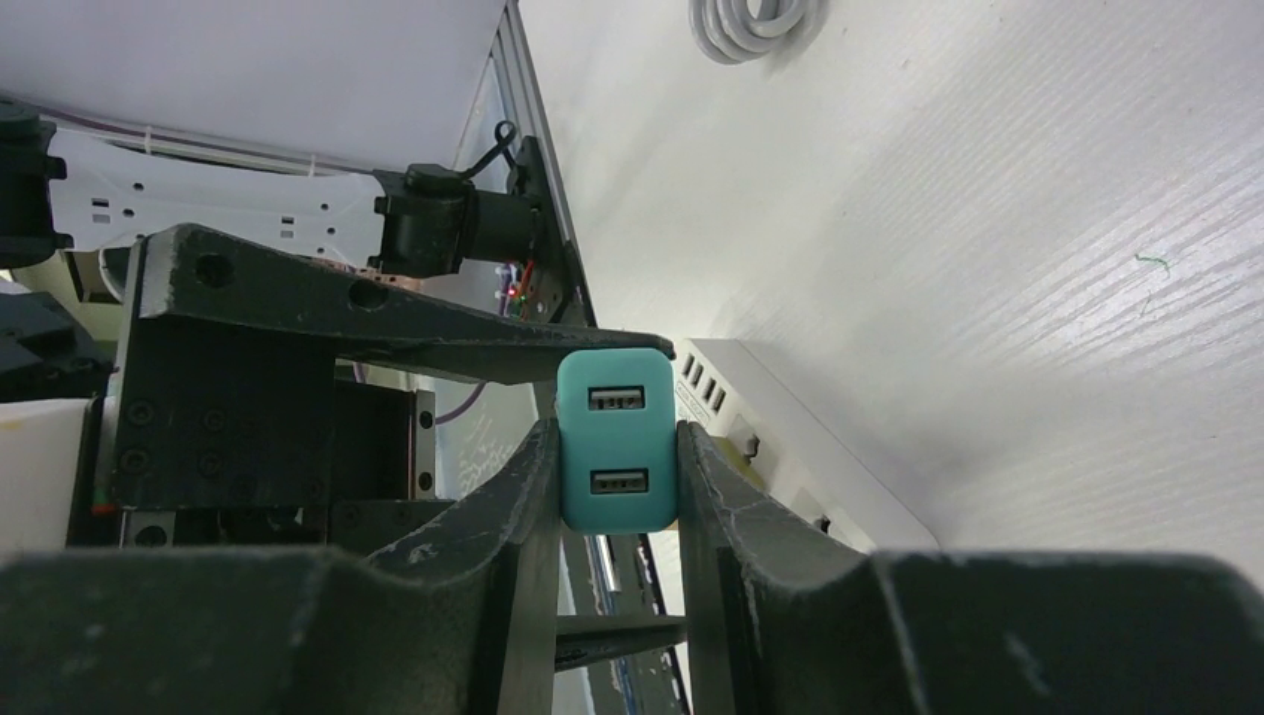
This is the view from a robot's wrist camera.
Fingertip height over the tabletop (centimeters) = 14.7
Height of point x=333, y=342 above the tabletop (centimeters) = 20.6
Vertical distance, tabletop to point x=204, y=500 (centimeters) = 23.1
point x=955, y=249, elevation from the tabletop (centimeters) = 0.0
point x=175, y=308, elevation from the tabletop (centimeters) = 23.7
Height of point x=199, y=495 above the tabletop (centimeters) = 23.2
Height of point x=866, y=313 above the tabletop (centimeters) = 0.0
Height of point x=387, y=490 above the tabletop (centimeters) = 18.5
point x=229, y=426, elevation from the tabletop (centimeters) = 22.7
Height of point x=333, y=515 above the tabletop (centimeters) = 20.3
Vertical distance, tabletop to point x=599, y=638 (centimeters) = 14.7
